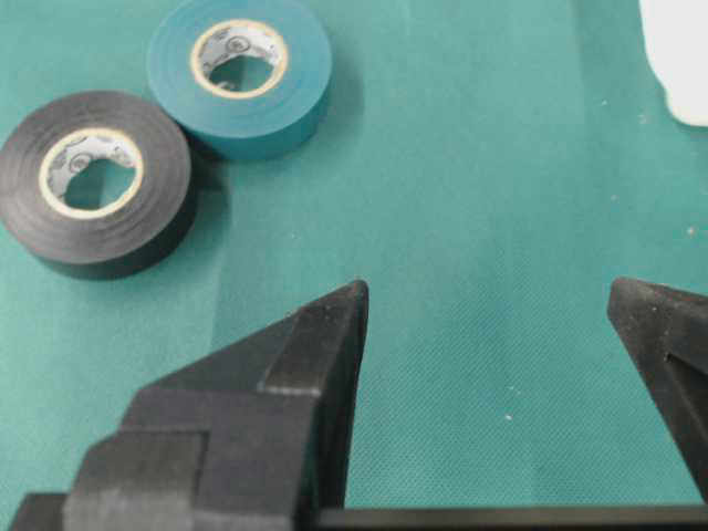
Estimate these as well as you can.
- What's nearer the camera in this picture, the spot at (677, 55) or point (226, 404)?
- Point (226, 404).
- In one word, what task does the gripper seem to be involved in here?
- Grasping
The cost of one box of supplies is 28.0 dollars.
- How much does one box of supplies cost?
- One box of supplies costs 28.0 dollars.
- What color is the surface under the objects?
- Green, slightly teal
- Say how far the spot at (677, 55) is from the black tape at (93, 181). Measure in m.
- About 0.217 meters.
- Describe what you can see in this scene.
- Two rolls of tape, one black and one blue, lie next to each other at the upper left of a green textured surface. Dark gripper fingers reach in from the bottom and right of the view. Part of a white object shows in the top right corner.
